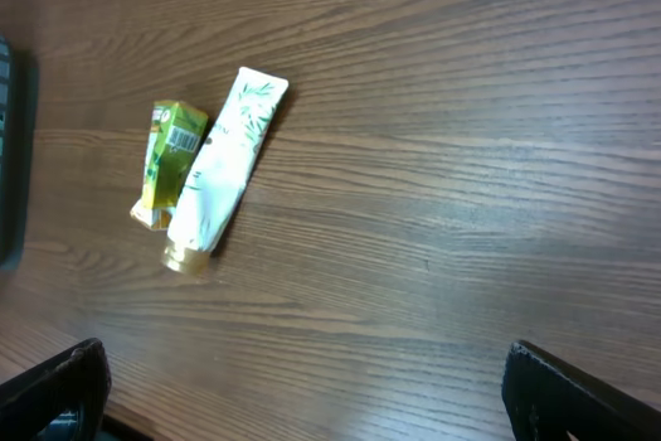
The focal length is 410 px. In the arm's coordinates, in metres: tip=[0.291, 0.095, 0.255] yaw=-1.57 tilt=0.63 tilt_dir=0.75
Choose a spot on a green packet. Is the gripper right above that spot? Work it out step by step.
Green packet: pixel (179, 120)
Going straight down, the gripper lands at: (449, 259)
Offset right in the image ≈ -0.255 m
Offset up in the image ≈ 0.132 m
Image right, in the arm's axes = (cos(yaw), sin(yaw)) = (cos(-1.57), sin(-1.57)) = (0.001, -1.000)
Image up, in the arm's axes = (-sin(yaw), cos(yaw)) = (1.000, 0.001)
Move = offset right × image right + offset up × image up = -0.255 × (0.001, -1.000) + 0.132 × (1.000, 0.001) = (0.132, 0.255) m
New position = tip + move = (0.291, 0.095) + (0.132, 0.255) = (0.423, 0.350) m
Length of the move = √(0.132² + 0.255²) = 0.287 m
Lined up (within 0.02 m)? 0.287 ≥ 0.02, so no
